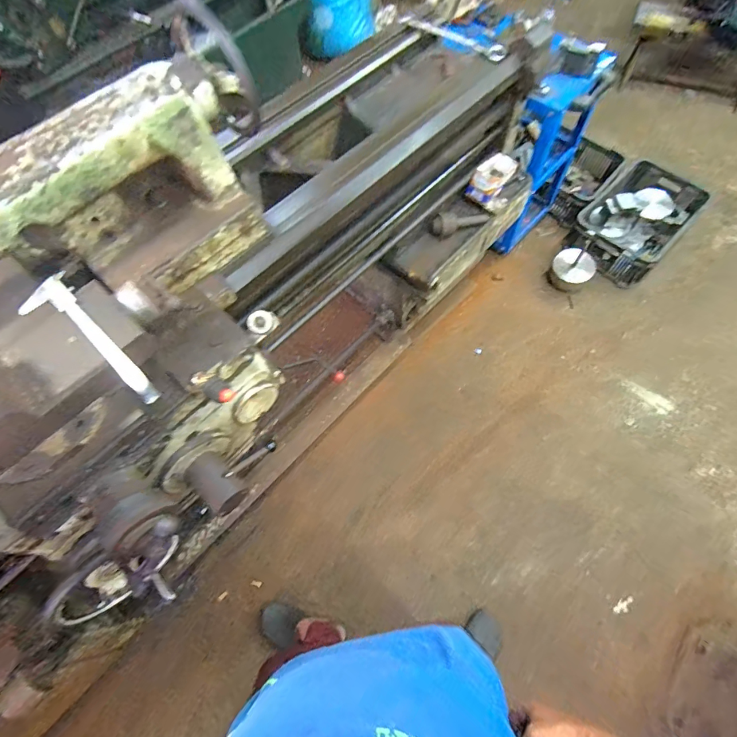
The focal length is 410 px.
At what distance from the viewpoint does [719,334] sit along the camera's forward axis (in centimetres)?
173.7

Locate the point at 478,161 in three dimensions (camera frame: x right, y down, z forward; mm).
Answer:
(346, -649, 1291)

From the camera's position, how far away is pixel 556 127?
1334mm

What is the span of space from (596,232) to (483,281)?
0.510m

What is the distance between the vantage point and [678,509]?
1427 mm

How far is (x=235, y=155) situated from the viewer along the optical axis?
3.308 feet

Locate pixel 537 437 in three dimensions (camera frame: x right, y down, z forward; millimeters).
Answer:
(627, 257, 1528)

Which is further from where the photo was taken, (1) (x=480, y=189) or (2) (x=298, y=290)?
(1) (x=480, y=189)

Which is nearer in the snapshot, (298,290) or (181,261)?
(181,261)

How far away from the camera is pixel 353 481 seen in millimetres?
1514

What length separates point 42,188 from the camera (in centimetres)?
61.6

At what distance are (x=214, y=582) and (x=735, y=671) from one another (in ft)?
5.133

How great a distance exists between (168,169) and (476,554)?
4.501ft

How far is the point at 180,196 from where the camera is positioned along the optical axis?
842 mm

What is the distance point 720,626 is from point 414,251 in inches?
57.94

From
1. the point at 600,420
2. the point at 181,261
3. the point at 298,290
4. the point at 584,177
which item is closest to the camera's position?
the point at 181,261

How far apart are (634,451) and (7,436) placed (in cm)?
176.7

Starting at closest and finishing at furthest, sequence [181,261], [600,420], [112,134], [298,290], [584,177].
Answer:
[112,134]
[181,261]
[298,290]
[600,420]
[584,177]

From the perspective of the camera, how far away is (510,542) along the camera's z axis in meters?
1.411

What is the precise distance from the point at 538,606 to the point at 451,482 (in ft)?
1.520

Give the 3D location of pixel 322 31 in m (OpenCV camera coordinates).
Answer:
(-0.254, -1.878, 2.292)

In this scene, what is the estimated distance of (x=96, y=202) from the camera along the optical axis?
69.0 cm

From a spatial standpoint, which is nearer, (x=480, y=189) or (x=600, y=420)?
(x=480, y=189)
